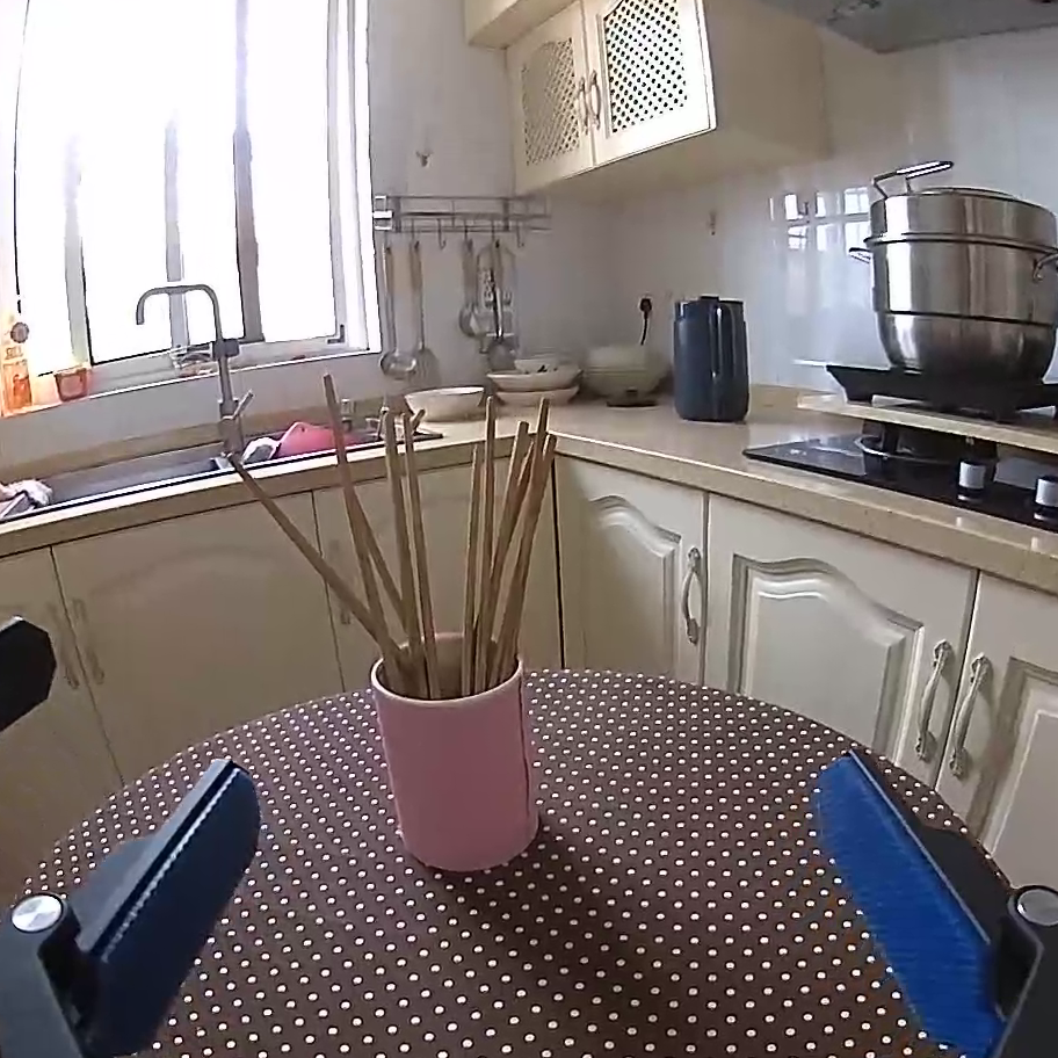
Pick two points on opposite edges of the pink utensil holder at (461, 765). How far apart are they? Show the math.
True span: about 7.7 cm
Opposite edges: (388, 771), (532, 755)
Span in the image = sqrt((532 - 388)^2 + (771 - 755)^2) = 145 px
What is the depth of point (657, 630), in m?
1.123
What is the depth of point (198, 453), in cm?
139.3
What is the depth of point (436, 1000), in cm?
28.1
